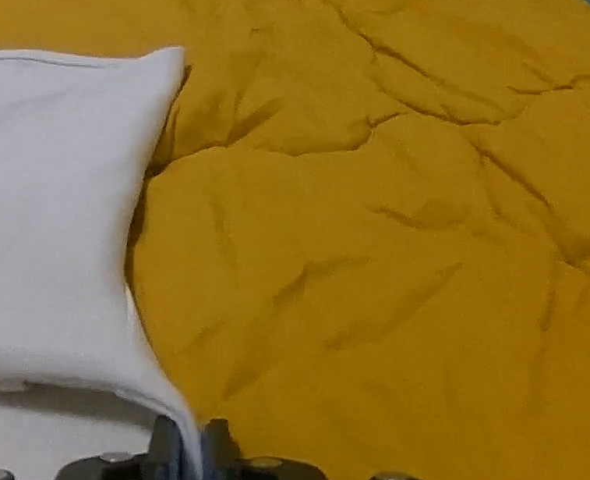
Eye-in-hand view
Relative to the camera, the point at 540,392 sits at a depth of 183 millimetres.
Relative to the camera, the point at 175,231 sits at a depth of 238 millimetres.
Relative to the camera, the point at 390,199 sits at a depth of 255 millimetres.
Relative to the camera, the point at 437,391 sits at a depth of 184 millimetres.
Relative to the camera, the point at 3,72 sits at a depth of 346 millimetres.
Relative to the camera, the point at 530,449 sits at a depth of 165 millimetres.
